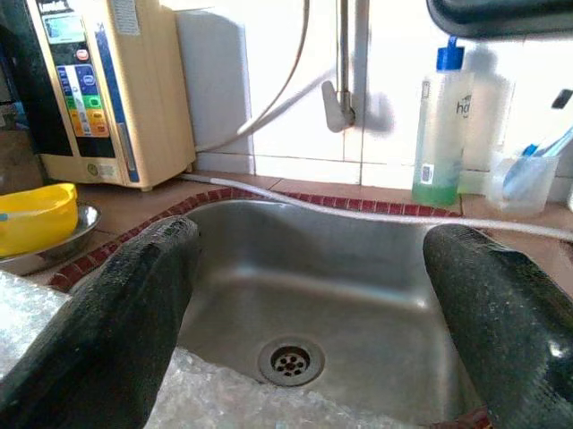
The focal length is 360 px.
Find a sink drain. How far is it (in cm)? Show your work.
Location: (291, 361)
Edge pixels: (259, 361), (323, 361)
Size in the image = 323 - 259 = 64 px
Actual size ≈ 8.7 cm
Depth = focal length × actual size / size in the image = 360 × 8.7 / 64 = 48.9 cm
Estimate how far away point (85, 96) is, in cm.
52.1
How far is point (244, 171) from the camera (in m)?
0.67
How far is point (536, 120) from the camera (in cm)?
46.3
